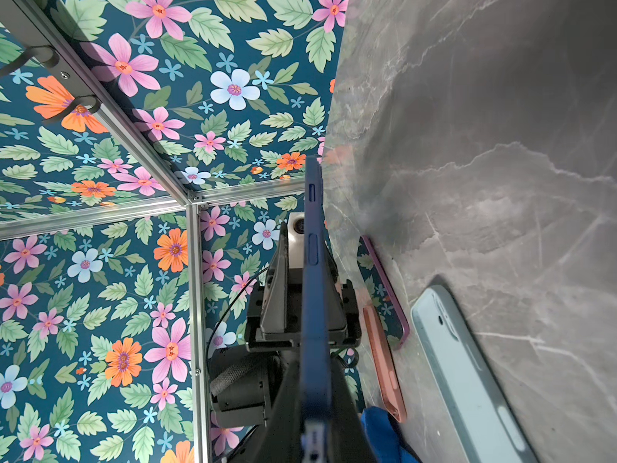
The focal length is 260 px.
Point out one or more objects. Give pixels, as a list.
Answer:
- dark blue case (312,281)

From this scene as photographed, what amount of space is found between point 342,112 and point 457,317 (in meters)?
0.34

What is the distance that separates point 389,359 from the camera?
14.86 inches

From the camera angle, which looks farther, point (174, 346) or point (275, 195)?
point (275, 195)

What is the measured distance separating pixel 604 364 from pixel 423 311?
152mm

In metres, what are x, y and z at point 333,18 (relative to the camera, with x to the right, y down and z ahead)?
(0.038, -0.300, 0.379)

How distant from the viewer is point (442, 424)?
10.65 inches

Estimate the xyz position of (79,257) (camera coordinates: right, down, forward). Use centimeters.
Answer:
(-64.1, 6.8, 73.9)

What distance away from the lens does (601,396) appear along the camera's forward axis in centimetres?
11.7

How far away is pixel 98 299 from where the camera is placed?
71.3 cm

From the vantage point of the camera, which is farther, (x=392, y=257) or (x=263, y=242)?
(x=263, y=242)

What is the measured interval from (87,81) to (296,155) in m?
0.43

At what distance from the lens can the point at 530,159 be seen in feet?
0.42

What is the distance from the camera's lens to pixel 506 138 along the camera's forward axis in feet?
0.46

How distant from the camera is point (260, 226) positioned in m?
0.80

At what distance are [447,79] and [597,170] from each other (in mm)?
108

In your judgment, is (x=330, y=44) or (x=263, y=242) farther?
(x=263, y=242)

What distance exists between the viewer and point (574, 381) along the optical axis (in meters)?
0.13
